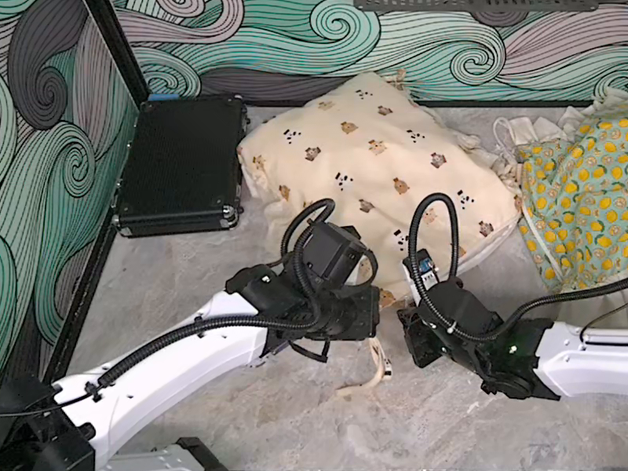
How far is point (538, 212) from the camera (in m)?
1.049
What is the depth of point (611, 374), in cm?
53.6
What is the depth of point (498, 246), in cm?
98.8
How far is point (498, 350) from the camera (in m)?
0.663
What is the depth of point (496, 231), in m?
0.997
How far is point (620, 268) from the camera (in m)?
0.942
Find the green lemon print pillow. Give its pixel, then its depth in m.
(618, 189), 1.022 m
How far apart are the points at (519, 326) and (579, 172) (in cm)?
47.4
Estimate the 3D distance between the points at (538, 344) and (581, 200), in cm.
47.0
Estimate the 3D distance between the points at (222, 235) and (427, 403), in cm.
46.0
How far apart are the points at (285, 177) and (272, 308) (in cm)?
46.1
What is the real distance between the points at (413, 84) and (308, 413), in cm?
69.4
